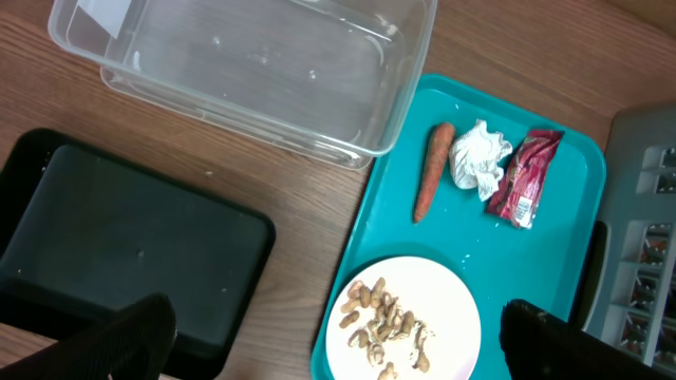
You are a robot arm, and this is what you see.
Forward distance along the approach axis, fingertips to the orange carrot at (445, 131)? Report lengths in millimetres. Number only.

329

Sideways move to line up with the orange carrot, please. Report lengths in millimetres. Number only. Count right as positive.

127

How far ahead, along the approach direction, is the red wrapper from the gripper fingers? Report lengths in millimetres. Number only.

305

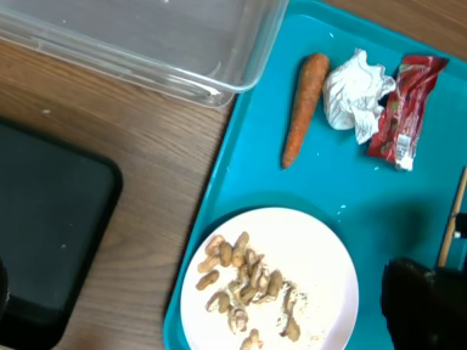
Forward distance along the approach axis, fingertips to the red wrapper? Report lengths in millimetres. Number only.

305

Sideways move to line up with the red wrapper, please. Report lengths in millimetres. Number only. Count right as positive.

214

How far ahead, along the approach direction, is the orange carrot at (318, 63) from the gripper fingers? Report lengths in millimetres. Number only.

329

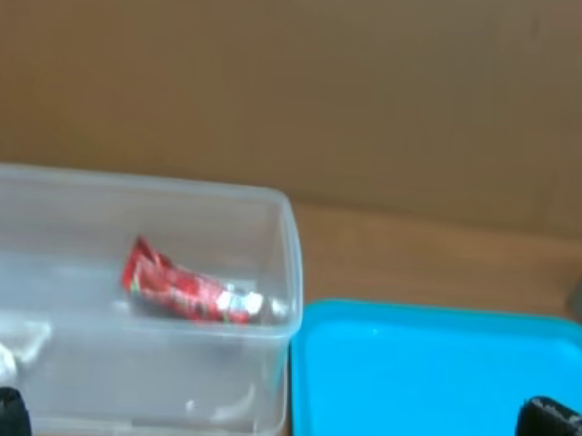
Forward distance along the approach axis, fingertips to the red wrapper? Report lengths in millimetres. Number only.

310

Sideways move to line up with the red wrapper, please. Report lengths in millimetres. Number only. Count right as positive.

-69

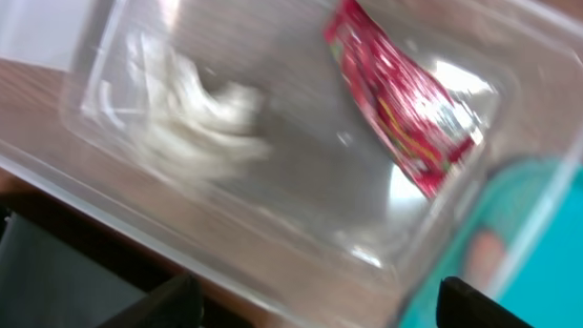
Forward distance along the approach axis, fingertips to the red wrapper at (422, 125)? Report lengths in millimetres. Number only.

160

Sideways move to line up with the red wrapper, please. Report lengths in millimetres. Number only. Count right as positive.

73

